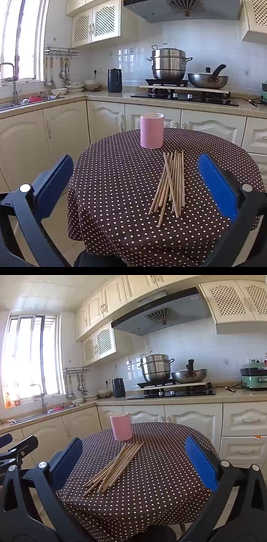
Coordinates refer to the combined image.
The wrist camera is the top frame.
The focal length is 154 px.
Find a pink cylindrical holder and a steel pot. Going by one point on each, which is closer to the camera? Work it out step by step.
Pink cylindrical holder: pixel (151, 130), depth ≈ 50.4 cm
Steel pot: pixel (168, 64), depth ≈ 107.8 cm
Comparison: 50.4 < 107.8
Answer: pink cylindrical holder
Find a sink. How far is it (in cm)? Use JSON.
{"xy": [17, 101], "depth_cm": 106.8}
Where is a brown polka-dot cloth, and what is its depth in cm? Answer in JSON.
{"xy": [114, 184], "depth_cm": 33.1}
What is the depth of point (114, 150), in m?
0.506
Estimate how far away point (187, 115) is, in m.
0.886
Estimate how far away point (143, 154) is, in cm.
47.7
